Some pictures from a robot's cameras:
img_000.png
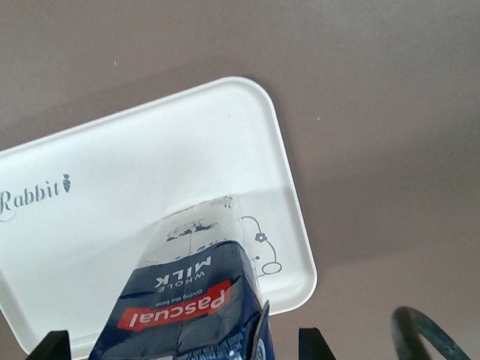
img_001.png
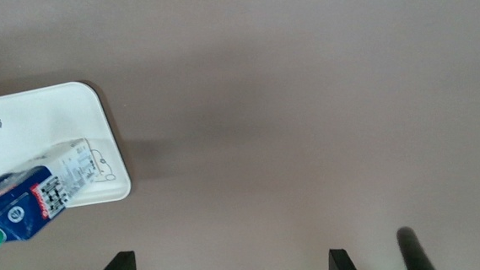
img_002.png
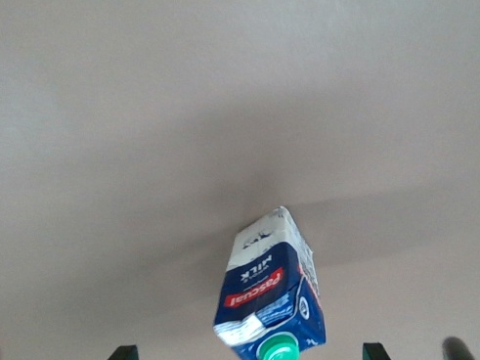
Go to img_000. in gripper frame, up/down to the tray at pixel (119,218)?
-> up by 1.7cm
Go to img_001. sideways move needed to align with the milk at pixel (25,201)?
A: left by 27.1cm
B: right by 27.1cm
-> A
